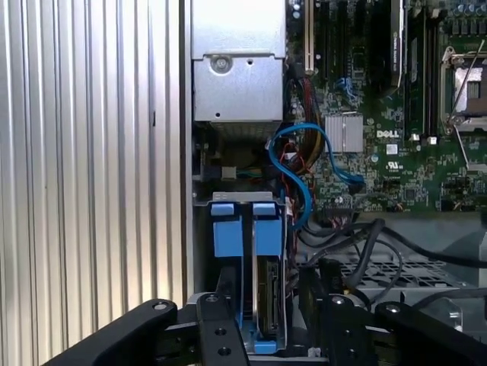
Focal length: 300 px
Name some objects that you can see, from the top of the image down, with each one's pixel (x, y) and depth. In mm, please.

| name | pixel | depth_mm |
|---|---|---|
| silver heatsink | [345, 133] | 348 |
| green motherboard | [409, 155] | 356 |
| black cable | [331, 235] | 366 |
| black cable | [332, 247] | 358 |
| black cable | [447, 258] | 306 |
| black cable | [397, 275] | 278 |
| black cable | [418, 305] | 264 |

